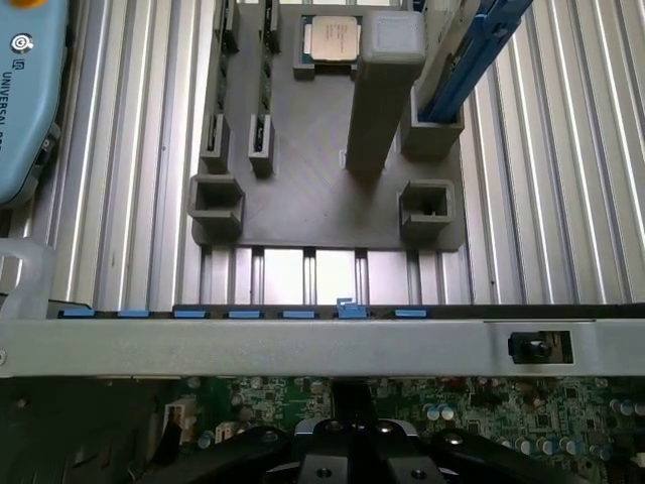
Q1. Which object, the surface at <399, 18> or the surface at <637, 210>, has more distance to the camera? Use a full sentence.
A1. Between the surface at <399, 18> and the surface at <637, 210>, the more distant from the lens is the surface at <637, 210>.

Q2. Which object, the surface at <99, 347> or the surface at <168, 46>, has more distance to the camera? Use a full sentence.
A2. Between the surface at <99, 347> and the surface at <168, 46>, the more distant from the lens is the surface at <168, 46>.

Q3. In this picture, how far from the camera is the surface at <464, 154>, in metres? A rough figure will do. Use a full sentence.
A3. Along the camera's viewing axis, the surface at <464, 154> is 0.33 m out.

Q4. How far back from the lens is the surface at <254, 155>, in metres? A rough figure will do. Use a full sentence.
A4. In this image, the depth of the surface at <254, 155> is roughly 0.29 m.

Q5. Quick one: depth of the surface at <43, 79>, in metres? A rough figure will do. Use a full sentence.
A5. The distance between the lens and the surface at <43, 79> is 0.30 m.

